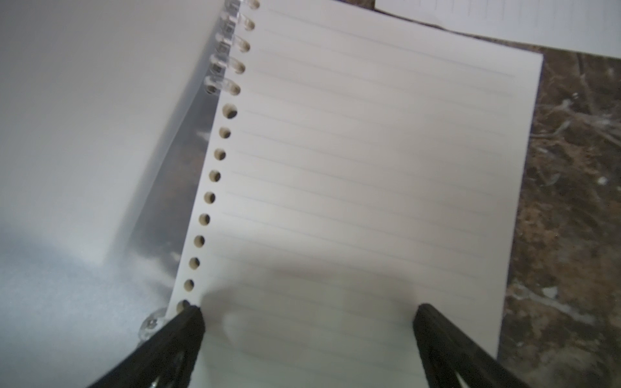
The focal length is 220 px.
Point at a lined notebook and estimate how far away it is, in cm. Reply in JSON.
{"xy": [356, 202], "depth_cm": 10.2}
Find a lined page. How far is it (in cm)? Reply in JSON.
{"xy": [550, 23], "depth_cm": 11.2}
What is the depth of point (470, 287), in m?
0.102
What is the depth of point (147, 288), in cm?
10.0
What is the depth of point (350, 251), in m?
0.101
